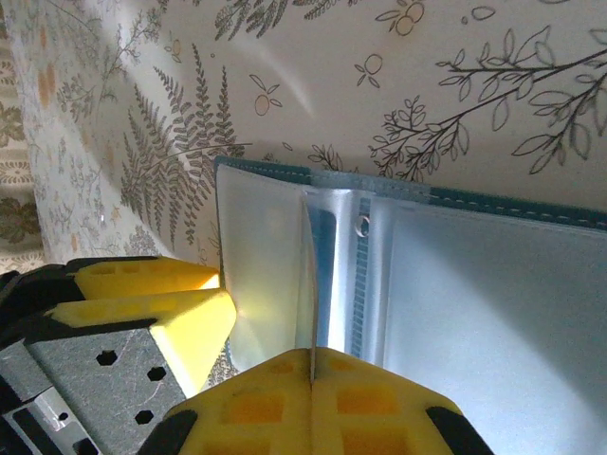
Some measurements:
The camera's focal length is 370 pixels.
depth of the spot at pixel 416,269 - 0.10 m.
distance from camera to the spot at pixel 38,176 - 0.47 m.
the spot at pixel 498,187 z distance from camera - 0.09 m.
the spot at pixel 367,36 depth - 0.11 m.
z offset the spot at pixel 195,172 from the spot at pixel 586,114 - 0.11 m.
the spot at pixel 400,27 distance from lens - 0.10 m.
